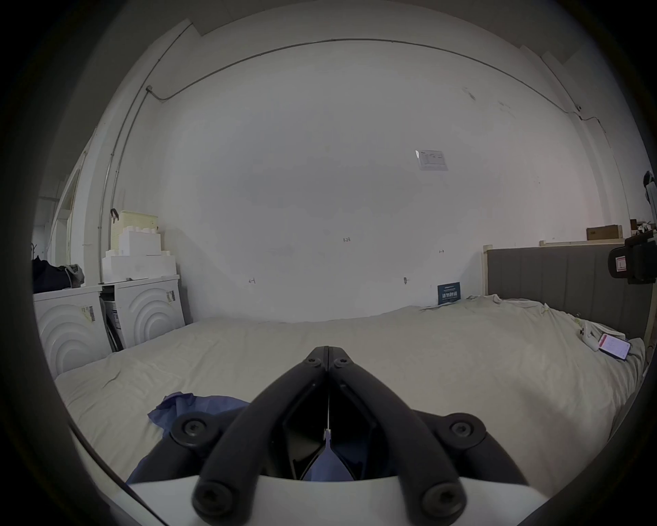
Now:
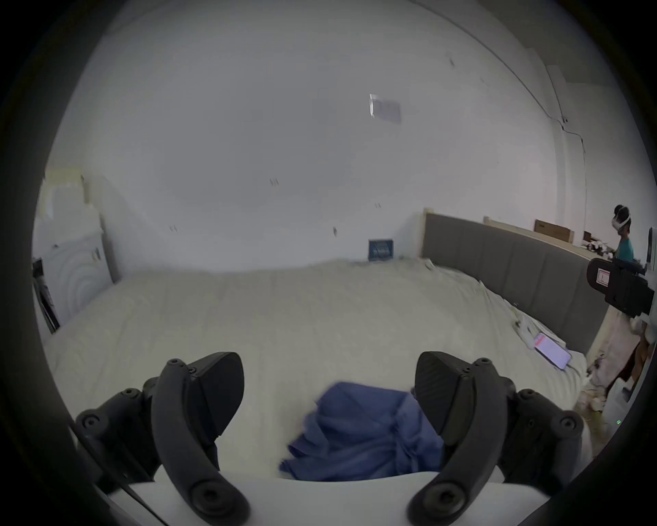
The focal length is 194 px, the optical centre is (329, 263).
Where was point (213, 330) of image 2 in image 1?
hidden
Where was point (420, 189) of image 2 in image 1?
[476, 228]
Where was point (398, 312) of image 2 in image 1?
[473, 343]
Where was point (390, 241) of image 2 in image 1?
[457, 284]
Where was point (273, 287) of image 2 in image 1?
[353, 332]
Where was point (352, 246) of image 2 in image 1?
[421, 292]
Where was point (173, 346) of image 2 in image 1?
[259, 379]
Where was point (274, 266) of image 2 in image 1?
[349, 316]
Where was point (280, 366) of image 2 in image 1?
hidden
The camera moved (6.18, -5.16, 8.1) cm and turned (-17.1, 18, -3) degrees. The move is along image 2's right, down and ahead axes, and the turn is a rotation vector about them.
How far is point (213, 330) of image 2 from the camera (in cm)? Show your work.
In image 1: hidden, so can't triangulate
Estimated depth ≈ 50.3 cm
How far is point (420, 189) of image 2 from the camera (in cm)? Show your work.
In image 1: (476, 228)
Lens distortion: too large to triangulate
Estimated depth ≈ 117.4 cm
